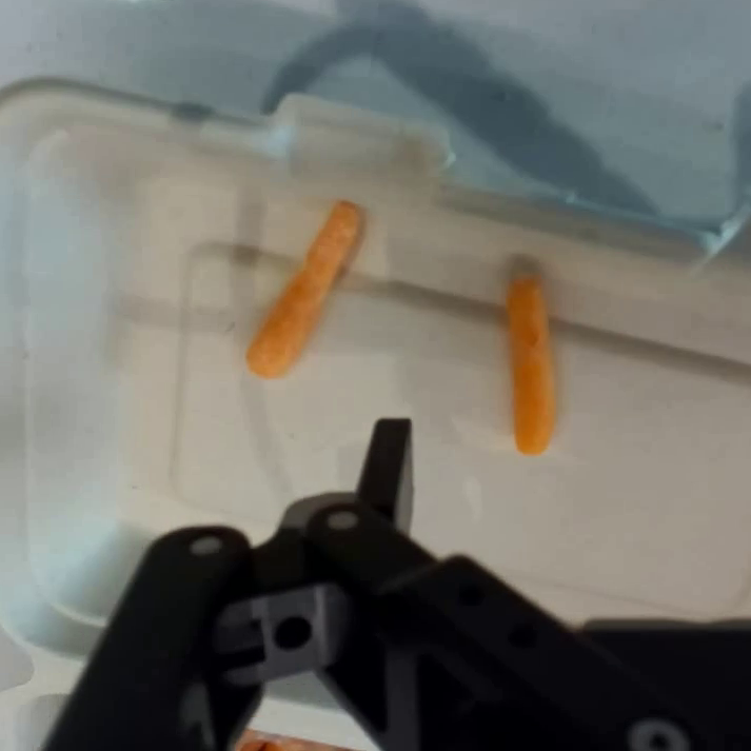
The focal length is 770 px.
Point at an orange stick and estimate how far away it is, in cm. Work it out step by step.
Position in the image: (293, 317)
Edges: (260, 375), (358, 208)
Size in the image = √((358 - 260)² + (375 - 208)²) = 194 px
True size ≈ 4.5 cm
Distance = focal length · true size / size in the image = 770 · 4.5 / 194 = 17.9 cm
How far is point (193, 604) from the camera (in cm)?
9.7
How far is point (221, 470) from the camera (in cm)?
20.6
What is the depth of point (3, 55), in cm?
16.4
